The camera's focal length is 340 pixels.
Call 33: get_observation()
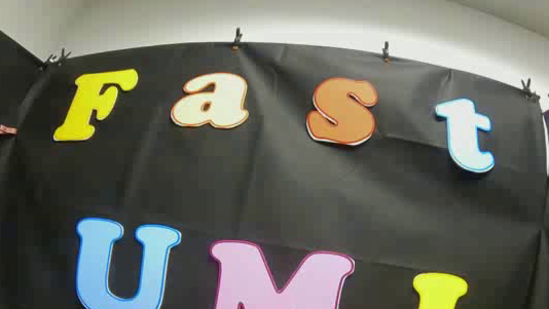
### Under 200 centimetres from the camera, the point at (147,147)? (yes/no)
Yes.

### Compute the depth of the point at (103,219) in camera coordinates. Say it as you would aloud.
Eighty-five centimetres.

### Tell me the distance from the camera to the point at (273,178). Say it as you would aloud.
Eighty-five centimetres.

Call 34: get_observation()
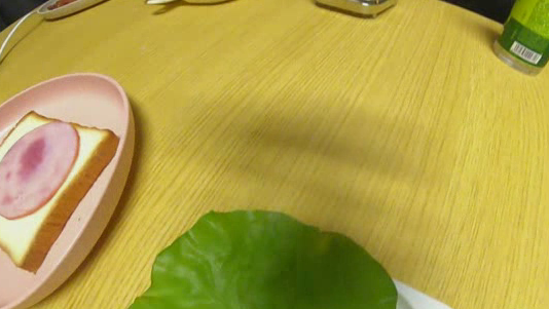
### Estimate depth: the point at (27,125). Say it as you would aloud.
Twenty-two centimetres.

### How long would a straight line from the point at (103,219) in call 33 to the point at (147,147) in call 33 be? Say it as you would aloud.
Twenty-six centimetres.

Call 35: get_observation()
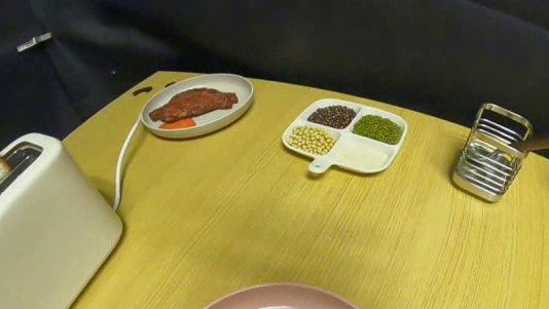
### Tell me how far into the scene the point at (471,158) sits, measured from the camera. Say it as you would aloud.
Thirty-seven centimetres.

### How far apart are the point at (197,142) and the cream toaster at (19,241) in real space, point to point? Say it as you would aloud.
Thirty-three centimetres.

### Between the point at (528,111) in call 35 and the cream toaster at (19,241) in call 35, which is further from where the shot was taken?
The point at (528,111) in call 35.

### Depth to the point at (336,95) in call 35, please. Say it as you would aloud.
Sixty-two centimetres.

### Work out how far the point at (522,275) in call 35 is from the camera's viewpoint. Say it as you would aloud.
Twenty-eight centimetres.

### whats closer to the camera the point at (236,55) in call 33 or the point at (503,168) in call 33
The point at (503,168) in call 33.

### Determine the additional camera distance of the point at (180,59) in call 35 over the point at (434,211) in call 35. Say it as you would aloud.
Forty-four centimetres.

